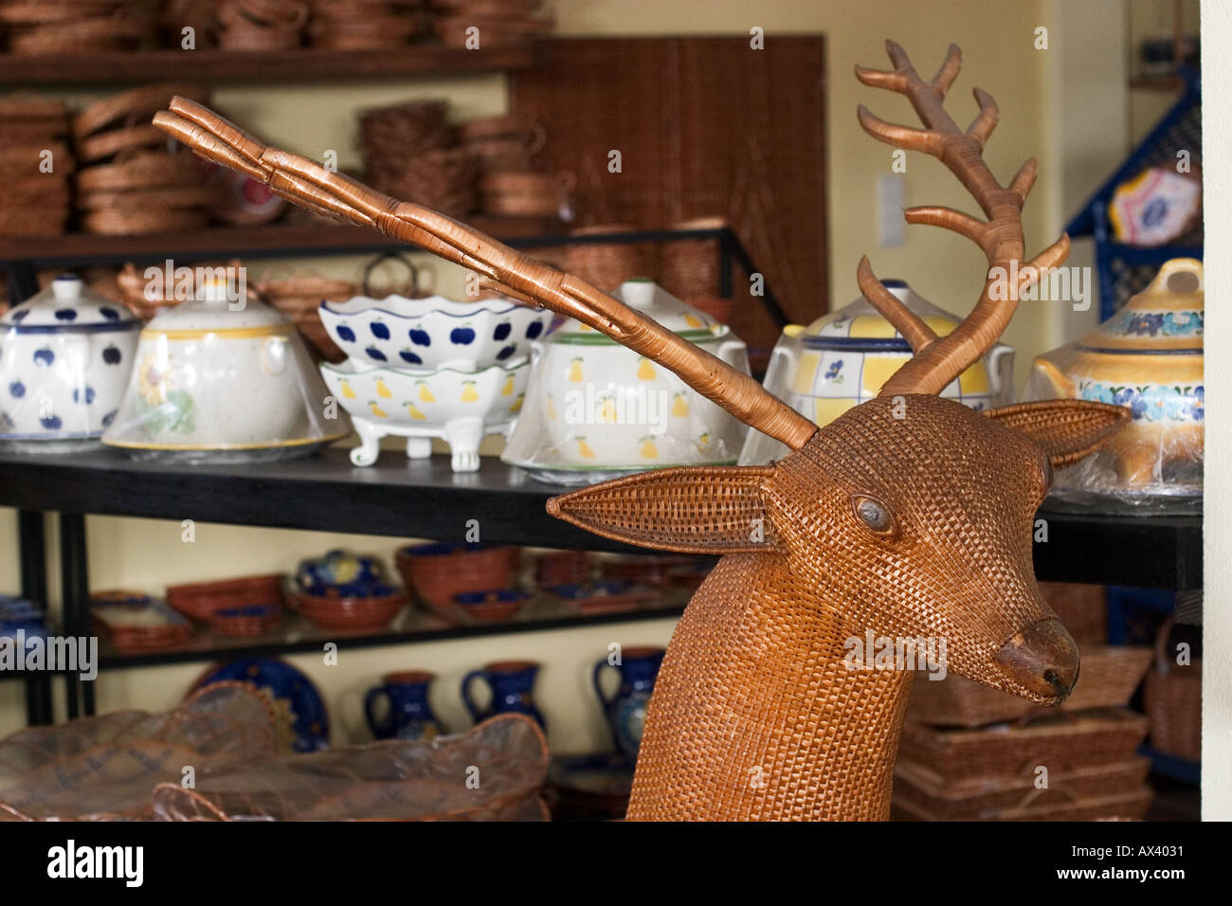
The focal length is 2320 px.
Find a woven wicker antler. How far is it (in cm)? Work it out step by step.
Pixel: (484, 261)
Edges: (159, 113), (814, 427)
Apparent size = √((814 - 159)² + (427 - 113)²) = 726 px
Actual size ≈ 58.1 cm
Depth = focal length × actual size / apparent size = 2320 × 58.1 / 726 = 185.7 cm
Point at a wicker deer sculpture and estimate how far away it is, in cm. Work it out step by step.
Pixel: (813, 508)
Edges: (185, 101), (1035, 700)
Apparent size = √((1035 - 185)² + (700 - 101)²) = 1040 px
Actual size ≈ 82.4 cm
Depth = focal length × actual size / apparent size = 2320 × 82.4 / 1040 = 183.8 cm
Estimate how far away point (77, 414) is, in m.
2.560
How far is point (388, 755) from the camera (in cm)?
258.0
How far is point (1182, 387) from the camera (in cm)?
209.3
